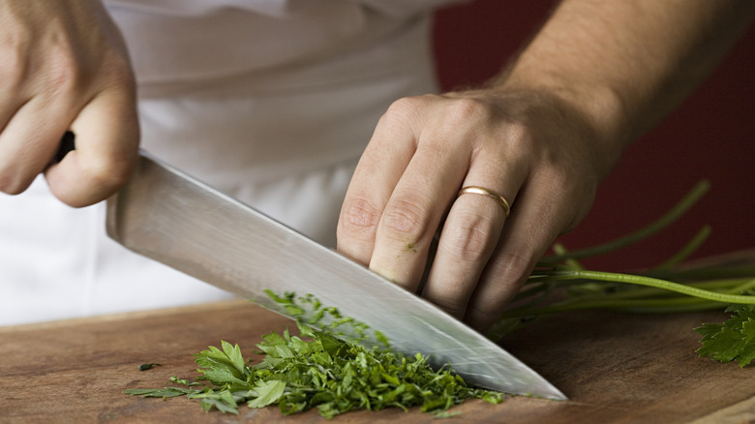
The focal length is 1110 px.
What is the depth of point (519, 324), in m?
0.53
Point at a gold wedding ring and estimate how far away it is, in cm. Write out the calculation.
Position in the image: (489, 195)
Edges: (463, 188), (510, 206)
Size in the image = √((510 - 463)² + (206 - 188)²) = 50 px
Real size ≈ 2.0 cm
Depth = focal length · real size / size in the image = 1110 · 2.0 / 50 = 44.4 cm
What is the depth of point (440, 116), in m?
0.45
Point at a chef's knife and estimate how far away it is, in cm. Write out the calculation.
Position in the image: (296, 268)
Edges: (118, 195), (563, 396)
Size in the image = √((563 - 118)² + (396 - 195)²) = 488 px
Real size ≈ 20.5 cm
Depth = focal length · real size / size in the image = 1110 · 20.5 / 488 = 46.6 cm
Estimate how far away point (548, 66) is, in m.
0.53
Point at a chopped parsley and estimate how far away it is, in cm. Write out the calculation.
Position in the image: (322, 374)
Edges: (125, 391), (502, 394)
Size in the image = √((502 - 125)² + (394 - 391)²) = 377 px
Real size ≈ 14.7 cm
Depth = focal length · real size / size in the image = 1110 · 14.7 / 377 = 43.3 cm
